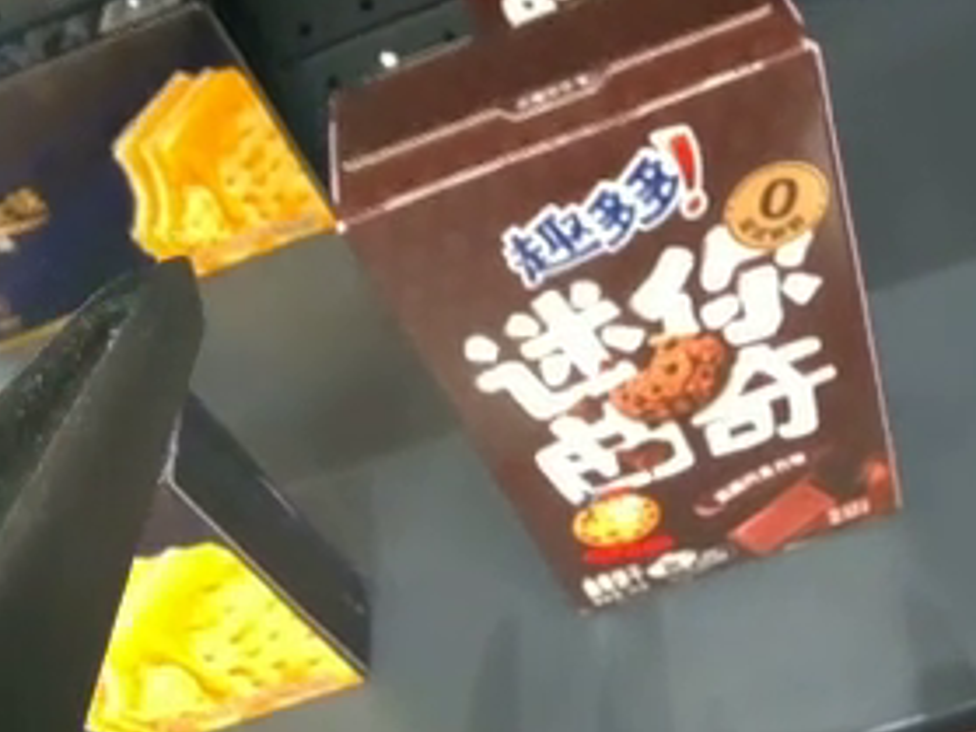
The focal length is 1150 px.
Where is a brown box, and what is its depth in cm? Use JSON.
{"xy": [589, 169], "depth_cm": 20.4}
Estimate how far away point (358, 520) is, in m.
0.36
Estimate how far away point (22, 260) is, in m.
0.45
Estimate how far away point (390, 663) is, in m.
0.33
